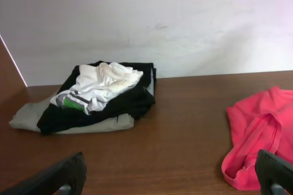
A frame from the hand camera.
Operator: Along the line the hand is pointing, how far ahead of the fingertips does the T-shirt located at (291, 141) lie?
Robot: The T-shirt located at (291, 141): 6.9in.
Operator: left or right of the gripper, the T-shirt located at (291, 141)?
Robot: The answer is right.
